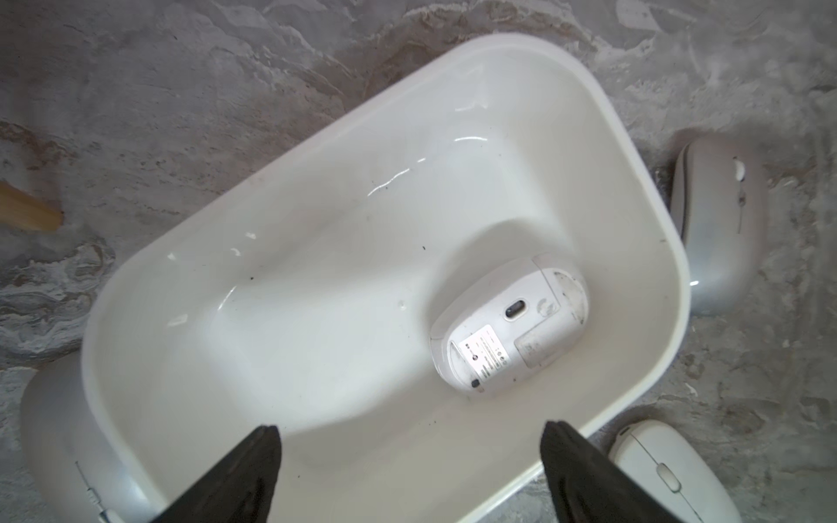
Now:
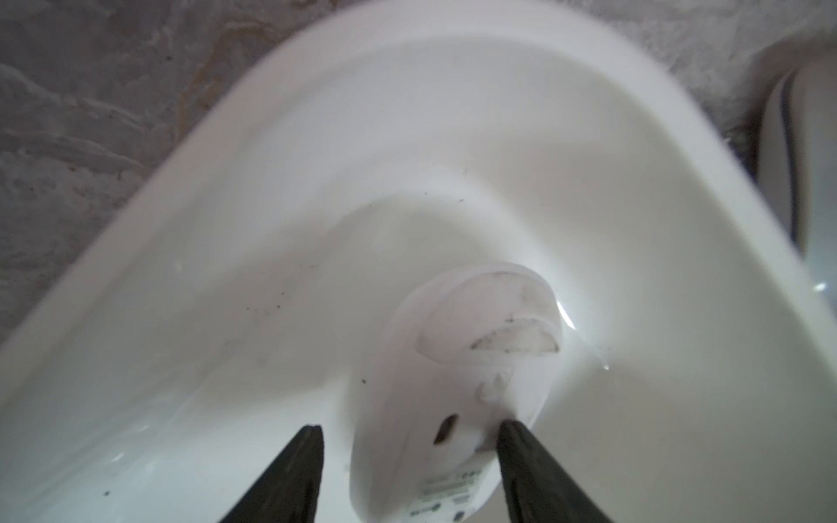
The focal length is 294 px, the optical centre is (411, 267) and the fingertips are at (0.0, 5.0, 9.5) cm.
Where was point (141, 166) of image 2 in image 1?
[343, 95]
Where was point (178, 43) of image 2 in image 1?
[382, 43]
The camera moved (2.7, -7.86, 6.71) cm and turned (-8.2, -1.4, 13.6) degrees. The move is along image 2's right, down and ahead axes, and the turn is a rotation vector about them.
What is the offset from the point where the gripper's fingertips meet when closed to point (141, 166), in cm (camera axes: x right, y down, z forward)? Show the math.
In image 1: (343, 95)
Lens distortion: small
Corrected for the turn = (343, 95) rotated by (8.2, 1.4, -13.6) degrees = (297, 58)
Parallax in x = 297 - 141 = 156 px
Pixels from centre = 297 - 411 = -114 px
Depth = (focal length × move right - pixels from centre × move ahead) / parallax = (294 × 2.7 - (-114) × 6.71) / 156 = (793.8 - (-764.94)) / 156 = 1558.74 / 156 = 10.0 cm
Right of the camera ≈ -9.2 cm
Down from the camera ≈ -3.2 cm
From the fingertips = (right, down, depth) - fingertips = (-9.2, -3.2, 10.0) - (0.0, 5.0, 9.5) = (-9.2, -8.2, 0.5) cm
Would the fingertips close on that exact spot? no
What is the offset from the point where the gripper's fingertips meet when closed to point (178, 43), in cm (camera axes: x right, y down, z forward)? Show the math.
In image 1: (382, 43)
Lens distortion: small
Corrected for the turn = (382, 43) rotated by (8.2, 1.4, -13.6) degrees = (322, -16)
Parallax in x = 322 - 178 = 144 px
Pixels from centre = 322 - 411 = -89 px
Depth = (focal length × move right - pixels from centre × move ahead) / parallax = (294 × 2.7 - (-89) × 6.71) / 144 = (793.8 - (-597.19)) / 144 = 1390.99 / 144 = 9.7 cm
Right of the camera ≈ -7.7 cm
Down from the camera ≈ -6.9 cm
From the fingertips = (right, down, depth) - fingertips = (-7.7, -6.9, 9.7) - (0.0, 5.0, 9.5) = (-7.7, -11.9, 0.2) cm
Would the fingertips close on that exact spot? no
